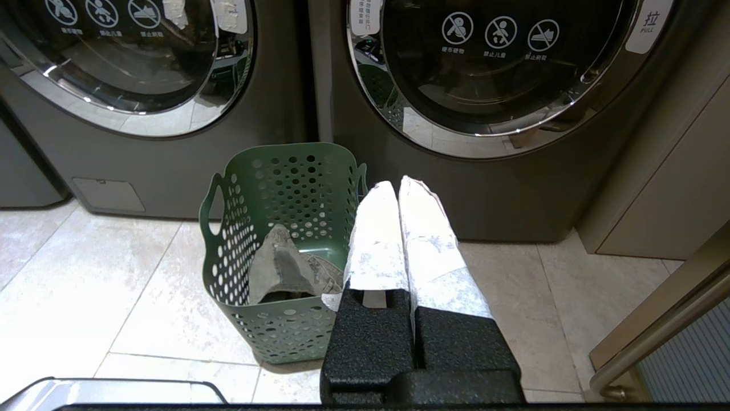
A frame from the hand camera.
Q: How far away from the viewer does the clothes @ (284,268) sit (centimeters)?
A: 79.5 cm
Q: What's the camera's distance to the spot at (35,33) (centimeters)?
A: 70.7 cm
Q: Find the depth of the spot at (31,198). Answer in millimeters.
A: 1019 mm
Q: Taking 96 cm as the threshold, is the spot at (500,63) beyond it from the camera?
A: Nope
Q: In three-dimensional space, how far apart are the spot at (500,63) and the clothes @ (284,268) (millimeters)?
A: 589 mm
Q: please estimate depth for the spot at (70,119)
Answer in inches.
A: 32.4 in
